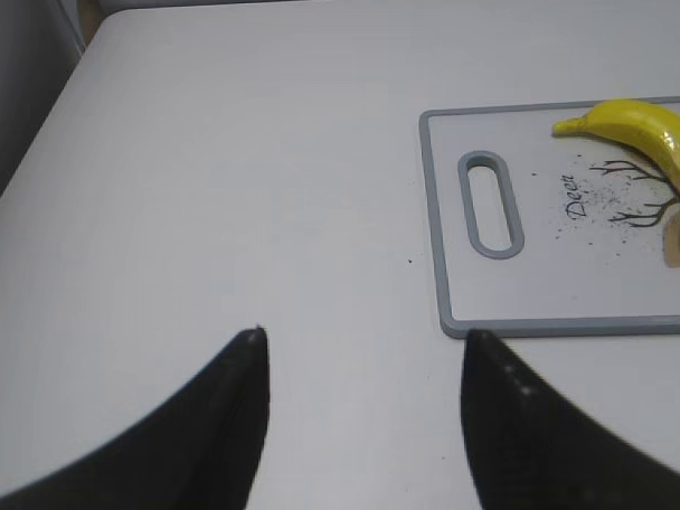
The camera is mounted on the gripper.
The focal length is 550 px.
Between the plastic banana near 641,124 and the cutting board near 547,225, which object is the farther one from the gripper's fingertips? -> The plastic banana
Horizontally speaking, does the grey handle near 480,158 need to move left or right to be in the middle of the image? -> Left
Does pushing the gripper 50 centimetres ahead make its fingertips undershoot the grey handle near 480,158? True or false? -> False
